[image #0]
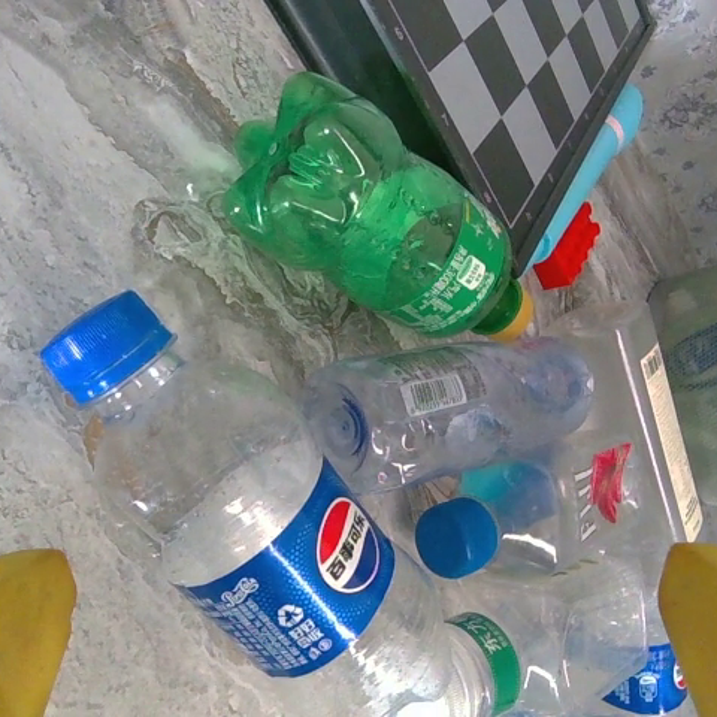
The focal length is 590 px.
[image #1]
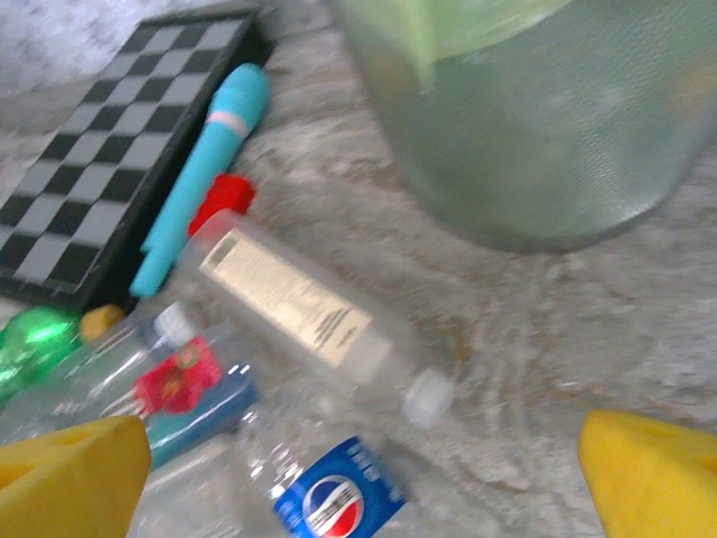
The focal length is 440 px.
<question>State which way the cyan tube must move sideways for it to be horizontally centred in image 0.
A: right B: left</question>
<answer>B: left</answer>
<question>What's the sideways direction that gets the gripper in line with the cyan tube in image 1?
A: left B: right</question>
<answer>A: left</answer>
